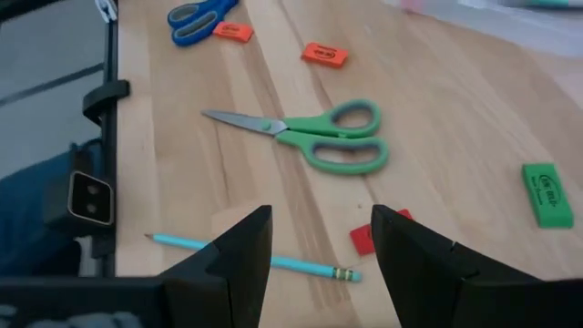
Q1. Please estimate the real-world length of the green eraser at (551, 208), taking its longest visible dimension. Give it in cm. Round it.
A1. 5 cm

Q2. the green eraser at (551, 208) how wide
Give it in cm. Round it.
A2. 2 cm

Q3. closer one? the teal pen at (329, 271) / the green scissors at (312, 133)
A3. the teal pen

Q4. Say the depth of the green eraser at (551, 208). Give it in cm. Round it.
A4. 21 cm

